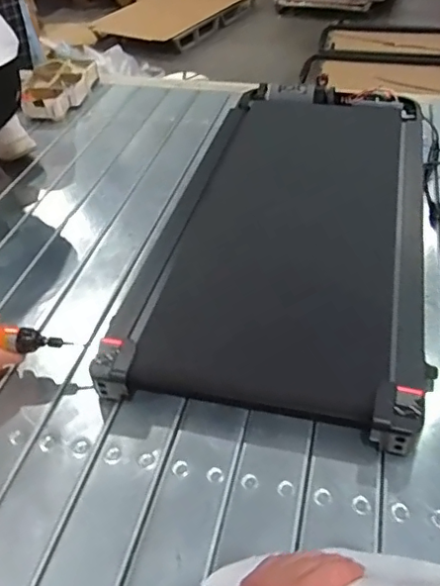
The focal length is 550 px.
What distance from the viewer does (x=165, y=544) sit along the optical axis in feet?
2.321

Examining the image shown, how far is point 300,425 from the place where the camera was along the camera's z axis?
822 millimetres

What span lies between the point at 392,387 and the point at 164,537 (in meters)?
0.366

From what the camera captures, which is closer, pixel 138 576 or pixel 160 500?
pixel 138 576

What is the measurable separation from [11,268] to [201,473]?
649mm

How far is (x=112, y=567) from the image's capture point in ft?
2.243

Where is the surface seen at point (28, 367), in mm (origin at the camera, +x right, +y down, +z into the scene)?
(-323, 125, 941)

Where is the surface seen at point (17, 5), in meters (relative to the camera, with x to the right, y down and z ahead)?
(-0.727, -1.032, 1.991)

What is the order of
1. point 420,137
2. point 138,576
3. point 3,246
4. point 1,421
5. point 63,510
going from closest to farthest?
point 138,576 → point 63,510 → point 1,421 → point 3,246 → point 420,137

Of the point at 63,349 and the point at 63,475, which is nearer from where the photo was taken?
the point at 63,475

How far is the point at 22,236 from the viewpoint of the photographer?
1.211 m

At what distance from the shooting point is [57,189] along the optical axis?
144.1cm

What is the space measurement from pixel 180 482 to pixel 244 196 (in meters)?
0.667

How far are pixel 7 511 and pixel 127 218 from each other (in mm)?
691

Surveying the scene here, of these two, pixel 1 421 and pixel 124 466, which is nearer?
pixel 124 466

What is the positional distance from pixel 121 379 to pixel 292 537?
331 mm

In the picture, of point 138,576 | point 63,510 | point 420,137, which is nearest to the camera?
point 138,576

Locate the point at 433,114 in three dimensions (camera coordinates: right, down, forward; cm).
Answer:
(62.7, -52.4, 159.8)

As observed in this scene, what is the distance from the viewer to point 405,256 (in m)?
0.989

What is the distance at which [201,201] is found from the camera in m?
1.212

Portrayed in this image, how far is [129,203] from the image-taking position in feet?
4.378

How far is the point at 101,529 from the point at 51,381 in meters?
0.290

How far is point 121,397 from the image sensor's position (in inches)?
33.56
